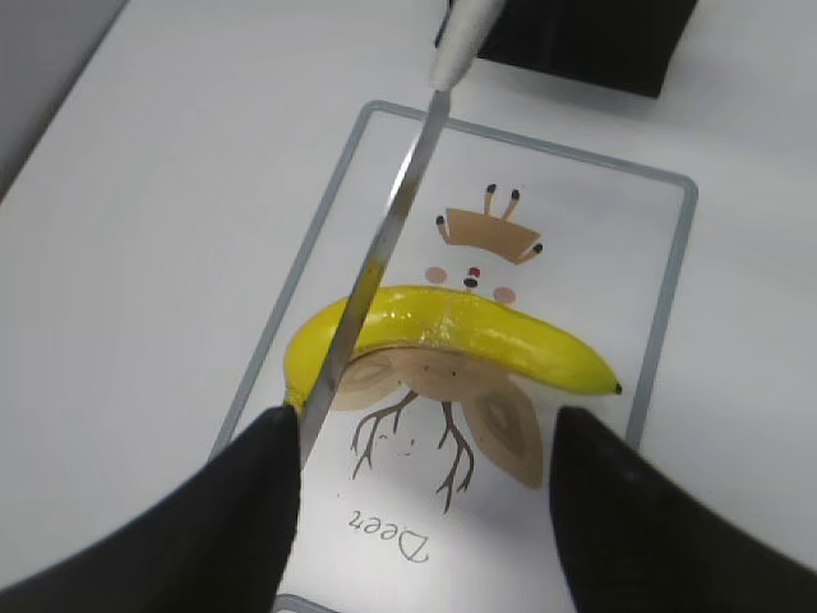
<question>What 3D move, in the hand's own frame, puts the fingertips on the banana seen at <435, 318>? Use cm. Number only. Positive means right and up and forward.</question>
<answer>[+1.0, -6.1, +20.9]</answer>
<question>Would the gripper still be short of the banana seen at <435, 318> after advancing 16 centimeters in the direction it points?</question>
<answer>Yes</answer>
